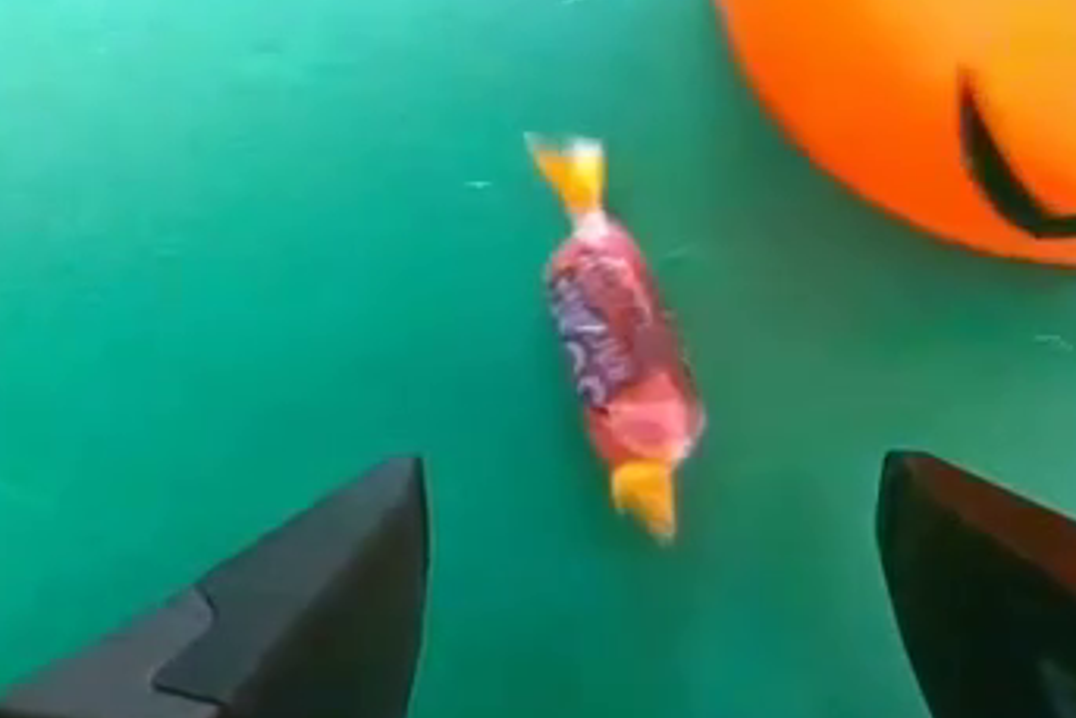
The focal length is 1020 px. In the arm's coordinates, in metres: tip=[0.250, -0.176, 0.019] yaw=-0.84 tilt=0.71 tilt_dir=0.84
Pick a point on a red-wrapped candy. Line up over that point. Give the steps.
Red-wrapped candy: at (616, 346)
Where the gripper would land: (677, 534)
Offset right in the image ≈ -0.007 m
Offset up in the image ≈ 0.024 m
Image right, in the arm's axes = (cos(yaw), sin(yaw)) = (cos(-0.84), sin(-0.84)) = (0.667, -0.745)
Image up, in the arm's axes = (-sin(yaw), cos(yaw)) = (0.745, 0.667)
Move = offset right * image right + offset up * image up = -0.007 * (0.667, -0.745) + 0.024 * (0.745, 0.667) = (0.013, 0.021) m
New position = tip + move = (0.250, -0.176) + (0.013, 0.021) = (0.263, -0.155) m
Length of the move = sqrt(0.013^2 + 0.021^2) = 0.025 m
Lined up before moving (within 0.02 m)? 0.025 >= 0.02, so no
